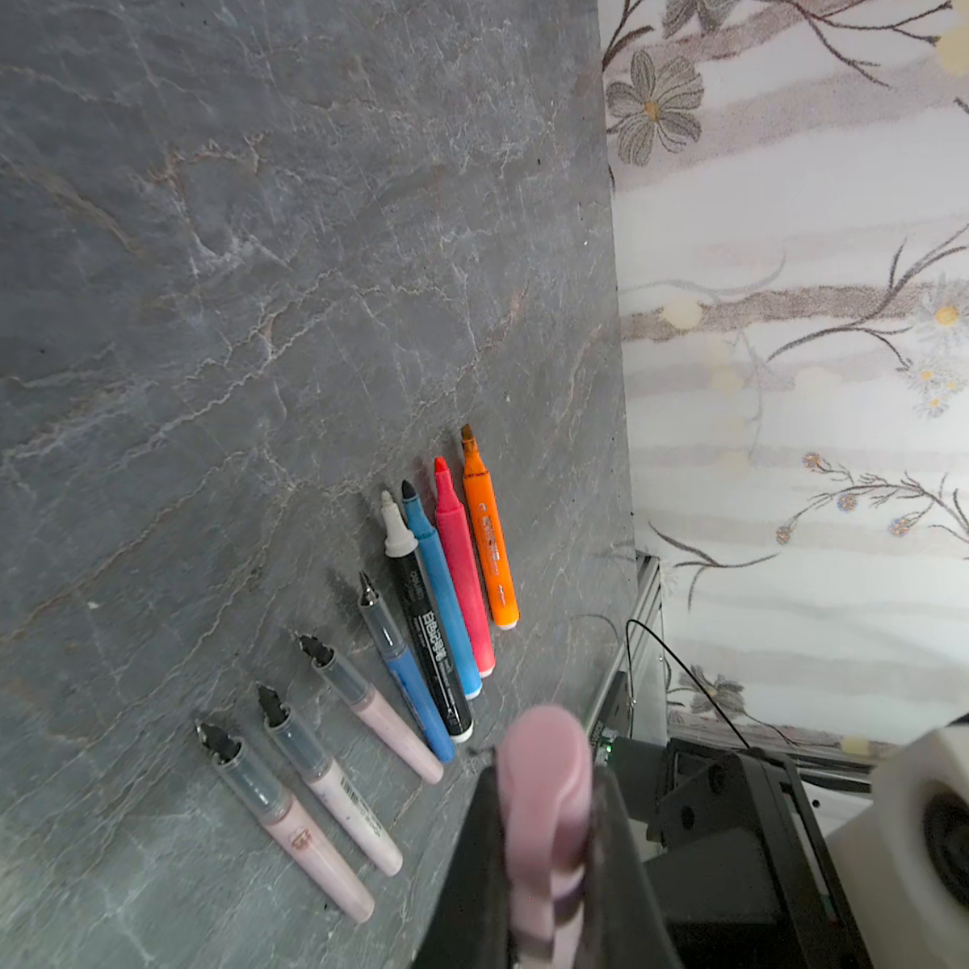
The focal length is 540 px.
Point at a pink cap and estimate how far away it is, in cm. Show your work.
Pixel: (543, 752)
Opposite edges: (503, 826), (589, 826)
Size in pixels = 589 - 503 = 86 px
Real size: about 1.0 cm
Depth = focal length * real size / size in pixels = 540 * 1.0 / 86 = 6.3 cm
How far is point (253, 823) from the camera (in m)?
0.184
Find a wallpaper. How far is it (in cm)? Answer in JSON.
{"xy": [958, 216], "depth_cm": 51.9}
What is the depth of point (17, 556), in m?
0.125
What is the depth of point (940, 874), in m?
0.101
